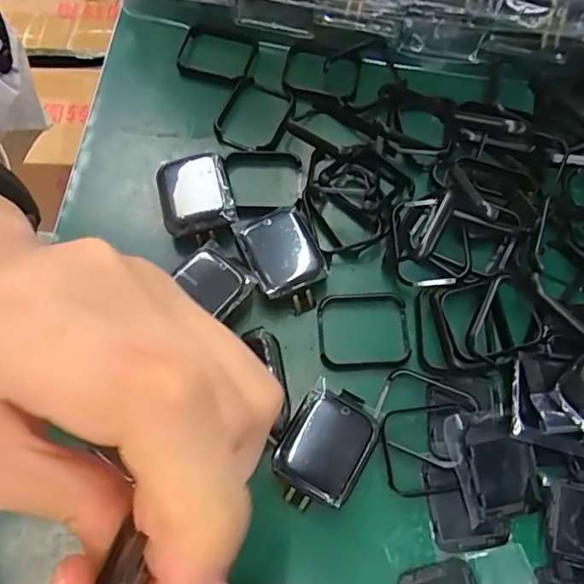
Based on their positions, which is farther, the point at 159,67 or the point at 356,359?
the point at 159,67

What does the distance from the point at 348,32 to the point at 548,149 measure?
0.432 feet

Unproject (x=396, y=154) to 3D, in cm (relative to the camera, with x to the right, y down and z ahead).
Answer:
(5.7, -7.5, 29.2)

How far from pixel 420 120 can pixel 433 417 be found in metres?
0.169

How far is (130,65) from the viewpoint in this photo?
0.358 metres

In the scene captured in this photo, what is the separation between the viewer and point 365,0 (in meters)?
0.284

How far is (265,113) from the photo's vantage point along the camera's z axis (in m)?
0.324

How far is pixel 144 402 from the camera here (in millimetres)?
85

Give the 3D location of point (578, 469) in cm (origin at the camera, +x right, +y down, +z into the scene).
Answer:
(12.6, 7.8, 23.7)

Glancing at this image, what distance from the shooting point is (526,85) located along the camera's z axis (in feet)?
1.033

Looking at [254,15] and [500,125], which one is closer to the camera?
[500,125]

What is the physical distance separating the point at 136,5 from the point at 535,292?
0.944 ft

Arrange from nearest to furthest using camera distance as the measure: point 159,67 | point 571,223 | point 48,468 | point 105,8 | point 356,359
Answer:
point 48,468, point 356,359, point 571,223, point 159,67, point 105,8

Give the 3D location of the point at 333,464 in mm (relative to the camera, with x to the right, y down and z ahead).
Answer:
(18, 73, 227)

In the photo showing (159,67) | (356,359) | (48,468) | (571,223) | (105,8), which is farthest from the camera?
(105,8)

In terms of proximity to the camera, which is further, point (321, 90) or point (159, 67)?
point (159, 67)

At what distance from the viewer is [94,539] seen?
0.131 metres

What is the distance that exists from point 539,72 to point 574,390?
0.188 m

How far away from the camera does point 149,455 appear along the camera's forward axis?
0.278 ft

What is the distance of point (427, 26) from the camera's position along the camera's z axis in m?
0.304

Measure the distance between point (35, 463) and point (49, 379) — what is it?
0.052 meters

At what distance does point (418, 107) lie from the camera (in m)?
0.306

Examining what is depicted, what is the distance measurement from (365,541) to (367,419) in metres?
0.053
